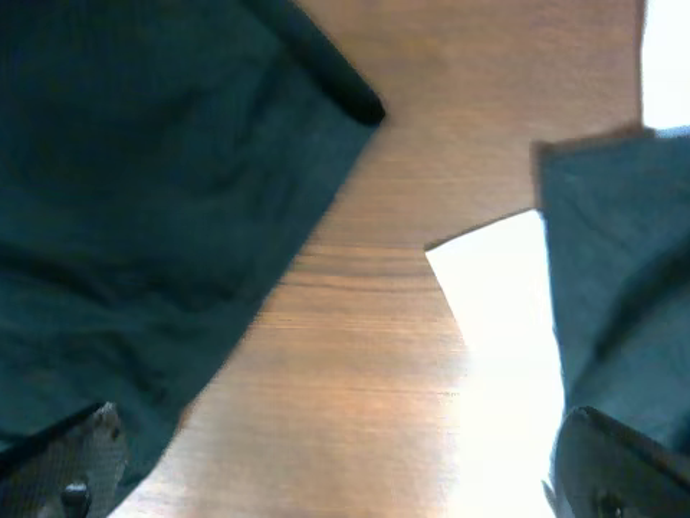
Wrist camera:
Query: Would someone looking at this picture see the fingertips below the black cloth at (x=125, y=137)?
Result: yes
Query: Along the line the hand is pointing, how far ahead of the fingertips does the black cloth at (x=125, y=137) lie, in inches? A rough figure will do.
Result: 9in
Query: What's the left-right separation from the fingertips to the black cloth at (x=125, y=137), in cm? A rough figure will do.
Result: left 14cm
